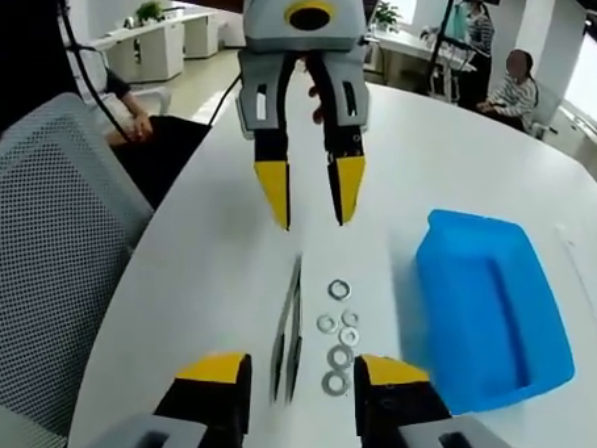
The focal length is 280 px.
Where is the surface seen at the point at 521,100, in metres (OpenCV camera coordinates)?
(1.782, -1.019, 1.531)

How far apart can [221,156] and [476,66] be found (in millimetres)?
2286

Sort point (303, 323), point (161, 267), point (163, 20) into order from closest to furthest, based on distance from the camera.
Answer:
point (303, 323), point (161, 267), point (163, 20)

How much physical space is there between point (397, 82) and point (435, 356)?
2.819 metres

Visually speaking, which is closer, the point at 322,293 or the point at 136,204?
the point at 322,293

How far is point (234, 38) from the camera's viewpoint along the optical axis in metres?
3.483

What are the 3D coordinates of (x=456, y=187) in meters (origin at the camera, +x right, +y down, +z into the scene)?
(0.223, -0.053, 0.344)

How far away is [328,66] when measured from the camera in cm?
17.0

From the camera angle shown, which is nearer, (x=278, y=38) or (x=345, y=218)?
(x=278, y=38)

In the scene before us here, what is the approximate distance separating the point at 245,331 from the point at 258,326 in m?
0.011

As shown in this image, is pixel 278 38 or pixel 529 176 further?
pixel 529 176

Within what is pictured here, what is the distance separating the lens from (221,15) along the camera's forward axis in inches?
126.54

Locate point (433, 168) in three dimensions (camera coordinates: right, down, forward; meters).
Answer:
(0.197, -0.082, 0.369)

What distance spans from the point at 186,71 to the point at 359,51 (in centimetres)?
359.5

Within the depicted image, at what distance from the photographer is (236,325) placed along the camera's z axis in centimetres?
19.2

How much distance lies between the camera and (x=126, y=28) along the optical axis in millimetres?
2349

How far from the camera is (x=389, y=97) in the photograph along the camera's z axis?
57.0cm

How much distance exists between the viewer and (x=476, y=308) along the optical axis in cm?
21.0

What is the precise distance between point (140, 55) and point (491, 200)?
12.154 ft

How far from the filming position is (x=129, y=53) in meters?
2.475

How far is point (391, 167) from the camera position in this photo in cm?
35.6

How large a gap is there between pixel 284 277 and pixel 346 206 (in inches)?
3.15

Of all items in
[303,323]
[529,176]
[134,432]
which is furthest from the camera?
[529,176]
